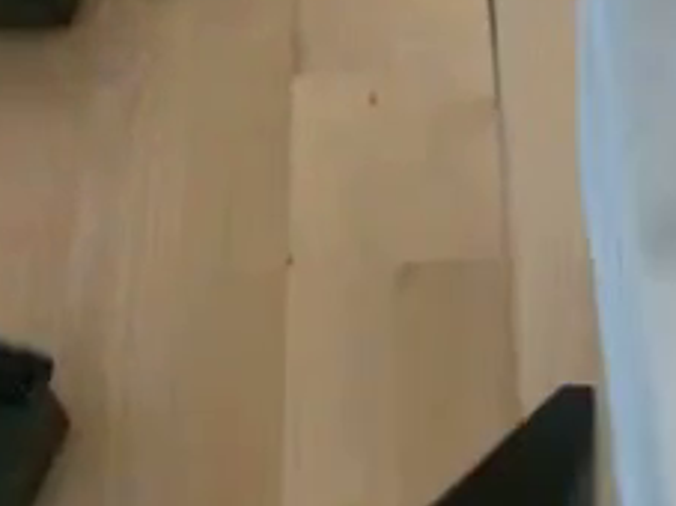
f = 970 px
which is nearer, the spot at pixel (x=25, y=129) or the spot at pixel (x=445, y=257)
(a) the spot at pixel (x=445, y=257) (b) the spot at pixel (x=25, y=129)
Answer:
(a) the spot at pixel (x=445, y=257)
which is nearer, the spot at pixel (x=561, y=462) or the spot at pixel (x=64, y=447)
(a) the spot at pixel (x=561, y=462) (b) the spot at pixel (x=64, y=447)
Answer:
(a) the spot at pixel (x=561, y=462)
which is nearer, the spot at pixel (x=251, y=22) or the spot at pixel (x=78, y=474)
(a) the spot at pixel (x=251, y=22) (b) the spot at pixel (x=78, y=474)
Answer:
(b) the spot at pixel (x=78, y=474)
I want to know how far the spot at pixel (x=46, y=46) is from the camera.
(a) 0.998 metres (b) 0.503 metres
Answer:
(b) 0.503 metres
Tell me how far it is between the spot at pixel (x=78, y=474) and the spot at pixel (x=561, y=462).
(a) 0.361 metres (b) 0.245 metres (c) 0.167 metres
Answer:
(a) 0.361 metres
